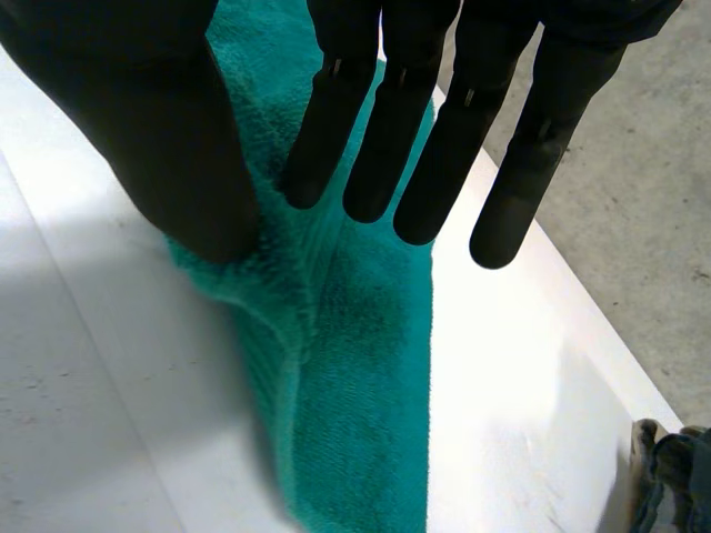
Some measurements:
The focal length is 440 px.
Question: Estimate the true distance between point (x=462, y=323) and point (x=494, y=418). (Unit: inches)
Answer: 2.2 inches

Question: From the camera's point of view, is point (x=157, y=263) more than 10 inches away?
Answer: no

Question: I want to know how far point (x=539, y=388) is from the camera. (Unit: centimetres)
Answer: 28.3 centimetres

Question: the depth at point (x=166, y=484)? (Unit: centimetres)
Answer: 10.9 centimetres

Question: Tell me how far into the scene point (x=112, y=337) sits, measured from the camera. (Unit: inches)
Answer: 4.7 inches

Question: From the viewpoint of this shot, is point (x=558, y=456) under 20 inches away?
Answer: yes

